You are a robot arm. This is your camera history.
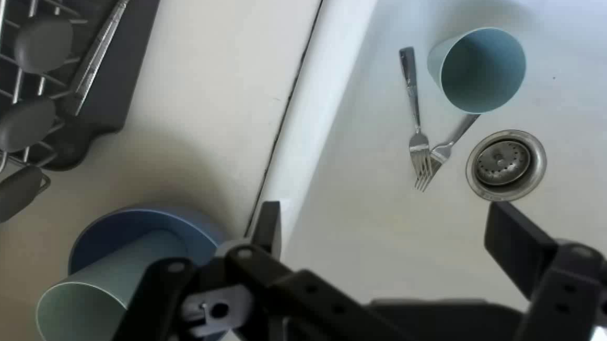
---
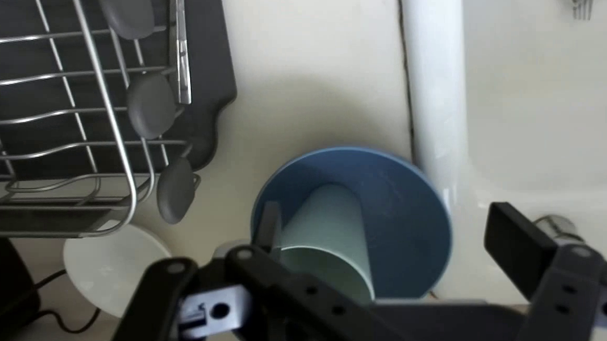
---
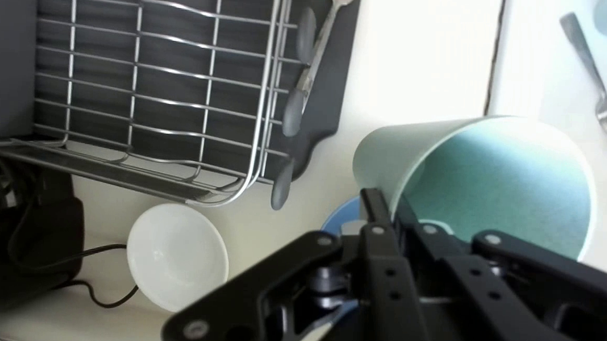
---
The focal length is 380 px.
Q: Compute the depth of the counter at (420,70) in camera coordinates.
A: 39.0 centimeters
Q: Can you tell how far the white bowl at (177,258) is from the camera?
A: 49.6 centimeters
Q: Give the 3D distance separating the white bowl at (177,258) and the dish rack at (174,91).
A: 21.2 centimeters
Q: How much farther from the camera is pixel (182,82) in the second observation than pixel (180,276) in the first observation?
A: 23.4 centimeters
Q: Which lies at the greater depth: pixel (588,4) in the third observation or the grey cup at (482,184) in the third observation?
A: pixel (588,4) in the third observation
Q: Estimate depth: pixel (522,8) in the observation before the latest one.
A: 44.0 centimeters
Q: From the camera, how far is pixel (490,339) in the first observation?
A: 8.3 centimeters
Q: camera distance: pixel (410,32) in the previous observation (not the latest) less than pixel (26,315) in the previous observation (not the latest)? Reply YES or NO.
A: YES
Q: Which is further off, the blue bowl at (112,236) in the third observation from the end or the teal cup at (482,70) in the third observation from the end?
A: the teal cup
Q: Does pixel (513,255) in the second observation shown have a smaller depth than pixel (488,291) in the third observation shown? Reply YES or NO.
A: NO
